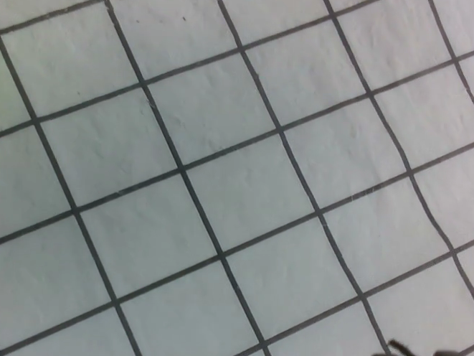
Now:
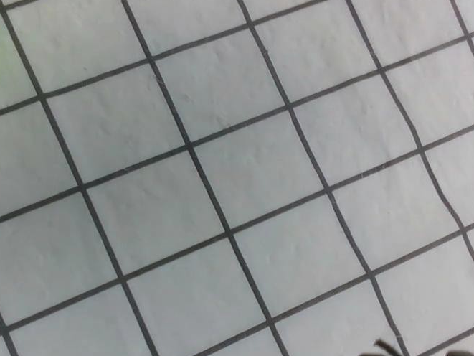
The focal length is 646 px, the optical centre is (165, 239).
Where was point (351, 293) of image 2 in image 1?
[343, 316]
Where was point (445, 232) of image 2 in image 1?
[435, 254]
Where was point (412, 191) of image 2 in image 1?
[402, 213]
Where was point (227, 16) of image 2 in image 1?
[218, 41]
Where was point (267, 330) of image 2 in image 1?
[259, 353]
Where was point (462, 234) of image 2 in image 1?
[452, 256]
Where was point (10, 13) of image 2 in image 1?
[4, 37]
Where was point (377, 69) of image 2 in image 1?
[366, 92]
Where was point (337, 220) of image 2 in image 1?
[328, 243]
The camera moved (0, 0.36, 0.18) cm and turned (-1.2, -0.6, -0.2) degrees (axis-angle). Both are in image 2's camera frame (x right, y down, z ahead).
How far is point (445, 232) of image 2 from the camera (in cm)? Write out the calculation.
In image 1: (435, 254)
Lens distortion: small
Corrected for the turn = (435, 254) rotated by (1.2, 0.6, 0.2) degrees = (443, 241)
Shift in y = 241 - 232 = 9 px, too small to triangulate
Estimated depth ≈ 27.2 cm
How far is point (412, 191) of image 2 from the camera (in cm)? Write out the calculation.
In image 1: (402, 213)
Lens distortion: small
Corrected for the turn = (402, 213) rotated by (1.2, 0.6, 0.2) degrees = (410, 200)
Shift in y = 200 - 191 = 9 px, too small to triangulate
Estimated depth ≈ 27.3 cm
